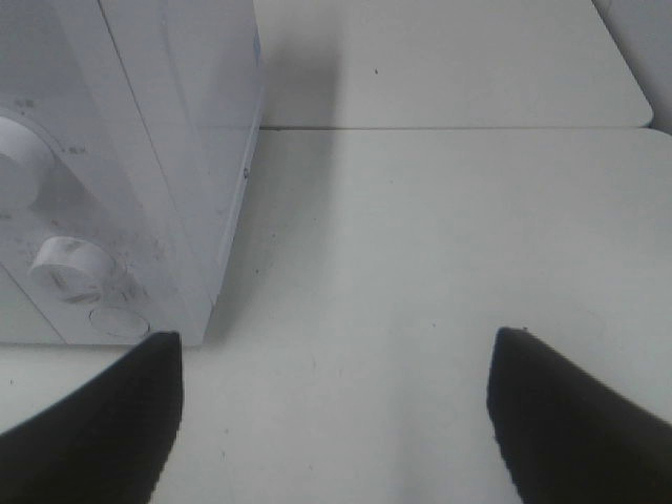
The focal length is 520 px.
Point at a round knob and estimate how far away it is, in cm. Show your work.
Pixel: (26, 158)
Opposite edges: (27, 128), (27, 205)
Apparent size = 205 - 128 = 77 px
True size ≈ 3.3 cm
Depth = focal length * true size / apparent size = 520 * 3.3 / 77 = 22.3 cm
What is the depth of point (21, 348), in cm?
37.4
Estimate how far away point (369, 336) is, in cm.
37.1
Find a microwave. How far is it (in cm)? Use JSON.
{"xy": [131, 99], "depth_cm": 23.8}
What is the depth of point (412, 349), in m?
0.363
